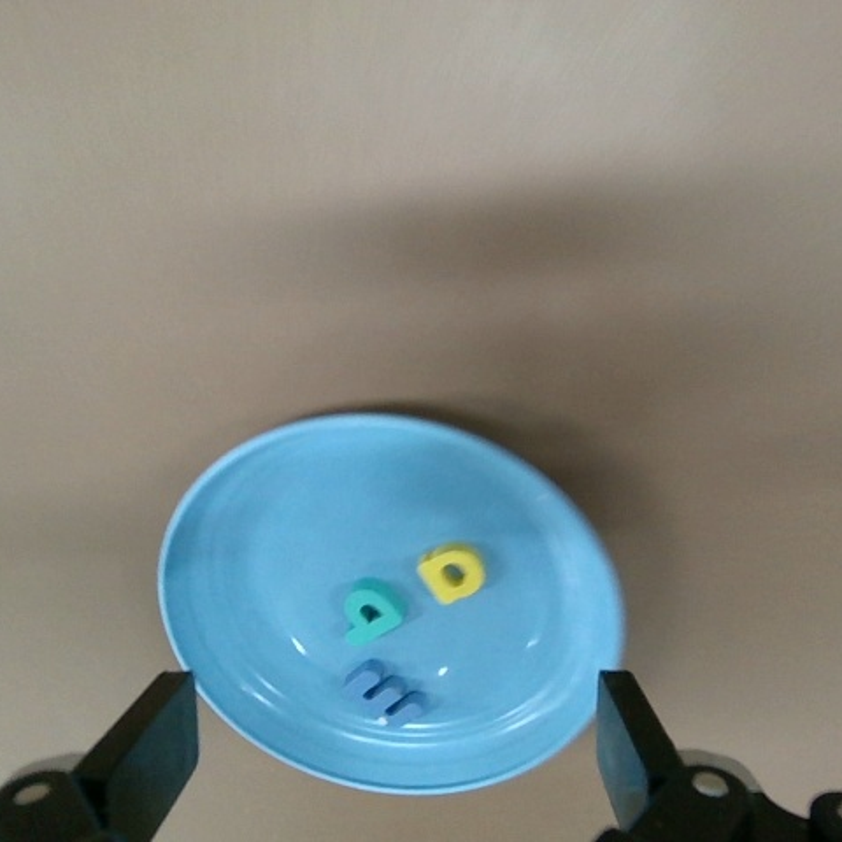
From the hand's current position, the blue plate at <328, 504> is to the left.
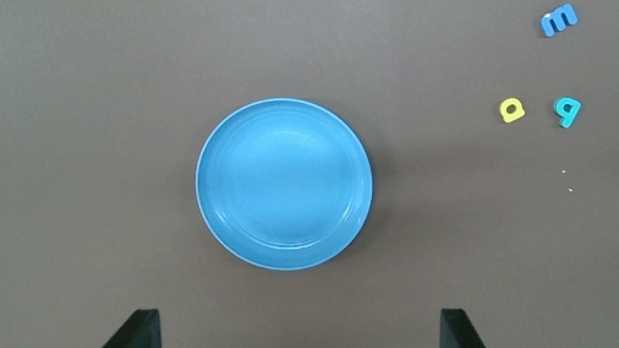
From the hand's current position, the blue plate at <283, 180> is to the left.
